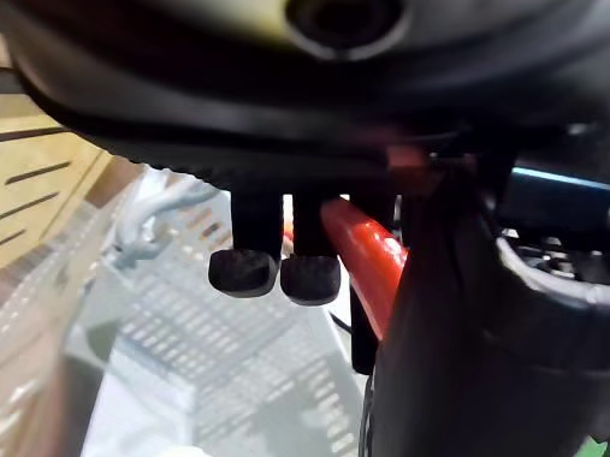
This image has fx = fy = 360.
Query: I need to know: is the spot at column 396, row 257 over 110 mm from the camera?
a: Yes b: No
Result: b
Query: As seen in the photo, which lies farther from the camera: the spot at column 473, row 100 or the spot at column 260, row 202?
a: the spot at column 473, row 100 b: the spot at column 260, row 202
Result: b
Query: How far back from the lens is the spot at column 357, row 230?
a: 92 mm b: 136 mm
Result: a
